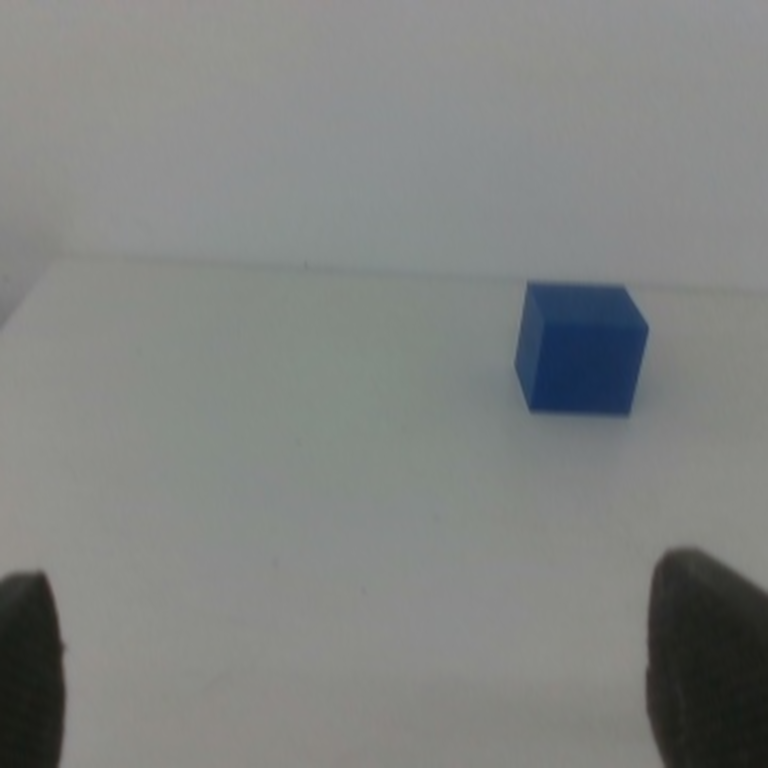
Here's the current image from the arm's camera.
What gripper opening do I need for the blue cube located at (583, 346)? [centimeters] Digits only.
6.3
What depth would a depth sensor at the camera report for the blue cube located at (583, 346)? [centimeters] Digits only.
46.7
